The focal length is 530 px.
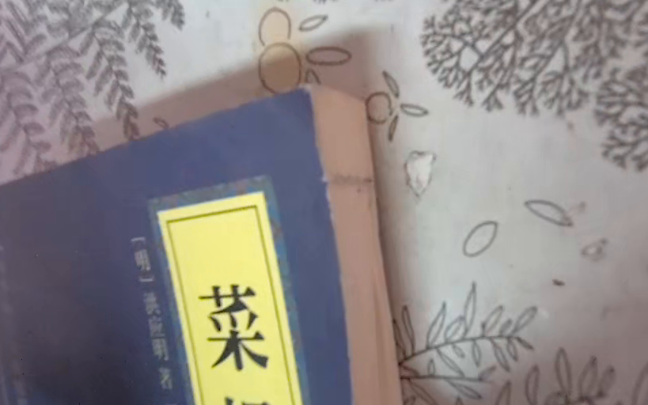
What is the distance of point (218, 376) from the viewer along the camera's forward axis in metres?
0.101

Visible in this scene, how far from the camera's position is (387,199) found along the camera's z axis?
101 millimetres

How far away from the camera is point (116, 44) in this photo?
143 millimetres

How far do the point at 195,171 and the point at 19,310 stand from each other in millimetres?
71

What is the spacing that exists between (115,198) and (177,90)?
0.030m

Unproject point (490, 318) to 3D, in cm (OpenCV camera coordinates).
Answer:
(3.0, 1.9, 9.1)

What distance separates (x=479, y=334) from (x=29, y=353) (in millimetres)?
112

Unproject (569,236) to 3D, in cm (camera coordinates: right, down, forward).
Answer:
(4.0, 0.5, 8.3)

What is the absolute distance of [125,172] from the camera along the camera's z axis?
0.114 metres

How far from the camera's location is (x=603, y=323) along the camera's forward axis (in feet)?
0.265

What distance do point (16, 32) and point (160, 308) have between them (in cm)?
10.4

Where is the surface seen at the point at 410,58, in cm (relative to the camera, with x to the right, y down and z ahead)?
(1.6, -2.4, 9.8)

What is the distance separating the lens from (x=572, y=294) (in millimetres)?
83

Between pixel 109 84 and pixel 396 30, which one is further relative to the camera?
pixel 109 84

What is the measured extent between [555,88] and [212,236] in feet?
0.210

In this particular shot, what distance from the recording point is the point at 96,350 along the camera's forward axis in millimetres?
123

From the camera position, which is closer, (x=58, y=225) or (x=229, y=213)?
(x=229, y=213)

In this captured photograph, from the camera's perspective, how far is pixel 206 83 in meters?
0.126

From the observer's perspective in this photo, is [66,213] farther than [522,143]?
Yes

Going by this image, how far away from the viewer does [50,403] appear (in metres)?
0.134
